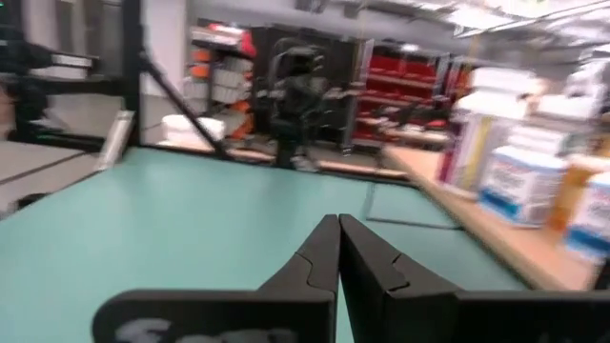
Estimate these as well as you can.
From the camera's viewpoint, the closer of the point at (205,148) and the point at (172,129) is the point at (205,148).
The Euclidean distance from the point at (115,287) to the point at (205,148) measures 50.9 centimeters.
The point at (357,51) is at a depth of 431.1 centimeters.
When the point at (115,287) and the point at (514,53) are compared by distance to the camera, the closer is the point at (115,287).
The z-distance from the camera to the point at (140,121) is 70.7 centimeters.
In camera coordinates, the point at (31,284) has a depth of 31.0 centimeters.
